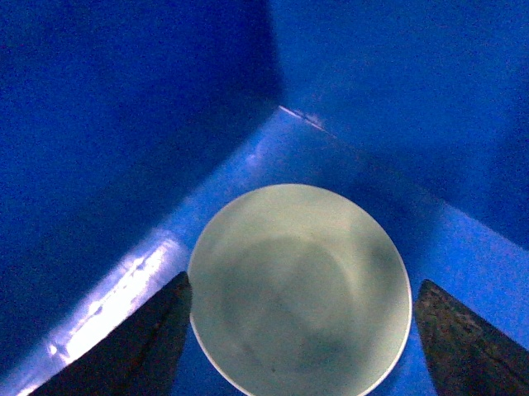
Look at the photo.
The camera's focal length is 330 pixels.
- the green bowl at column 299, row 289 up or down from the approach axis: down
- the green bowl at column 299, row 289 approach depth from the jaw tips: 8.9 cm
